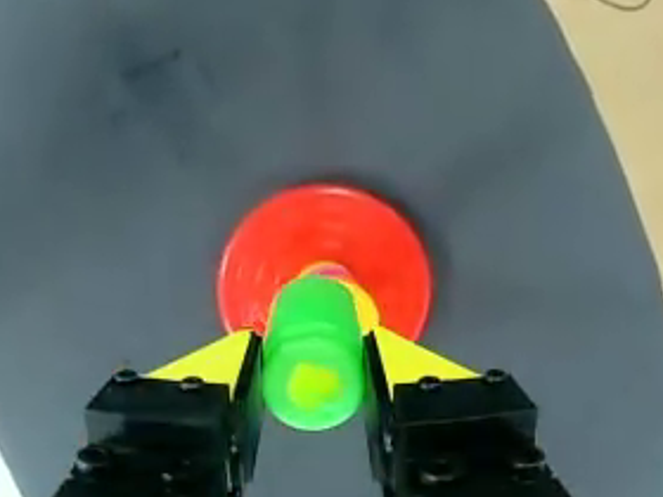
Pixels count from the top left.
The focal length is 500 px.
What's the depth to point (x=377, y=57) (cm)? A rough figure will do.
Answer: 42
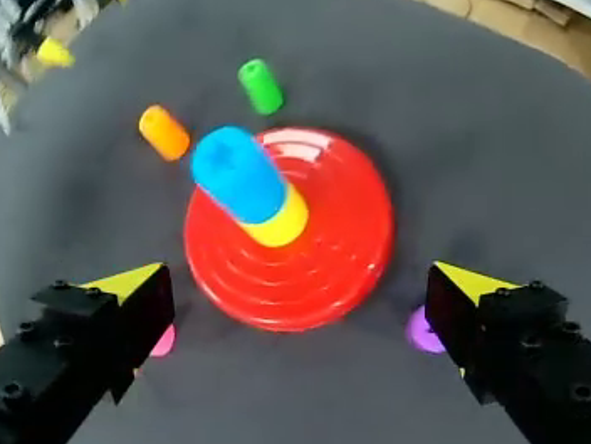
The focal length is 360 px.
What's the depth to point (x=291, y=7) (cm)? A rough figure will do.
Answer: 39
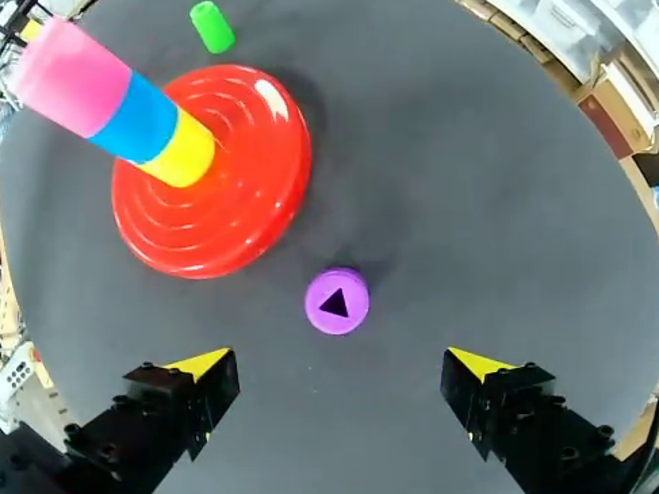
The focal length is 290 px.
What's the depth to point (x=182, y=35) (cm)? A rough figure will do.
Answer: 22
